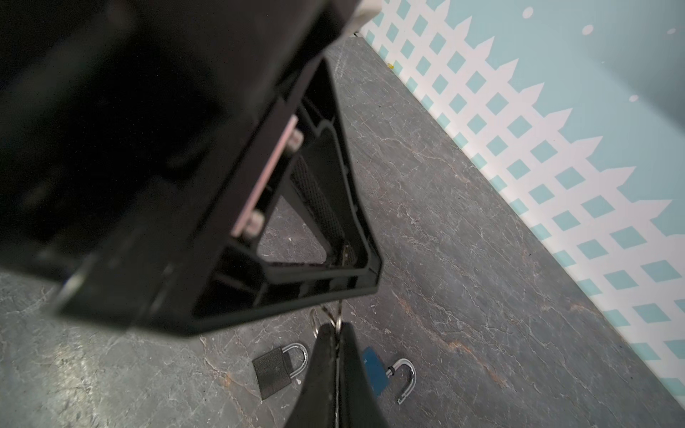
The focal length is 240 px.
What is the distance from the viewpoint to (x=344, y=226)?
88 millimetres

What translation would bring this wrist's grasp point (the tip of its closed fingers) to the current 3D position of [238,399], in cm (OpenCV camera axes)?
(-8.7, 11.4, 12.2)

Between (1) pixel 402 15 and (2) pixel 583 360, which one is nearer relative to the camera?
(2) pixel 583 360

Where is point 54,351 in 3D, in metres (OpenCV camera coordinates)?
(-0.228, 0.111, 0.194)

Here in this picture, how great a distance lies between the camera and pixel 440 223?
1.308 ft

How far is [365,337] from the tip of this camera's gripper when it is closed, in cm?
20.7

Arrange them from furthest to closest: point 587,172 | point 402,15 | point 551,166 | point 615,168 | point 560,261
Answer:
point 402,15 > point 560,261 > point 551,166 > point 587,172 > point 615,168

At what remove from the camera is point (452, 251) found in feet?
1.242

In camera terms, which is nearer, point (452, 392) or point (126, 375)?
point (126, 375)

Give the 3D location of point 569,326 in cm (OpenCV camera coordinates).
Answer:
(37.3, 18.2, 38.4)

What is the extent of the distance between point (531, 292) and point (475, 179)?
0.208 m

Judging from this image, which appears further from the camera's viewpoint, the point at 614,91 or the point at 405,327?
the point at 614,91

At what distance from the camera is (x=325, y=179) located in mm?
79

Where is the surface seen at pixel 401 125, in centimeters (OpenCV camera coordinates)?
(13.4, -15.2, 49.3)

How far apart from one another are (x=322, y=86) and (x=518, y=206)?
0.593 metres

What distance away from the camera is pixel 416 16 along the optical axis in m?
0.545

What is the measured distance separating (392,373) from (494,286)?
0.729ft

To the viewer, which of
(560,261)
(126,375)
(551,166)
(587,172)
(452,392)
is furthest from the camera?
(560,261)

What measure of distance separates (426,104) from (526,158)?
0.797 feet

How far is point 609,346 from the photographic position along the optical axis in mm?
390

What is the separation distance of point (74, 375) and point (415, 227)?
393 millimetres

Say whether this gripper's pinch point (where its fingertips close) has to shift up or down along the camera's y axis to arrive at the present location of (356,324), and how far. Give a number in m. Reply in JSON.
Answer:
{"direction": "down", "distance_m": 0.080}

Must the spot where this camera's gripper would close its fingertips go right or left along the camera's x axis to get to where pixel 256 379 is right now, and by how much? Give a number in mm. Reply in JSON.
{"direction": "left", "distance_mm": 75}

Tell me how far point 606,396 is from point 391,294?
13.75 inches

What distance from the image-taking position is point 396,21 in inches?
23.02

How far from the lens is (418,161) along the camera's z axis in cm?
45.7

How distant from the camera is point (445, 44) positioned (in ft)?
1.697
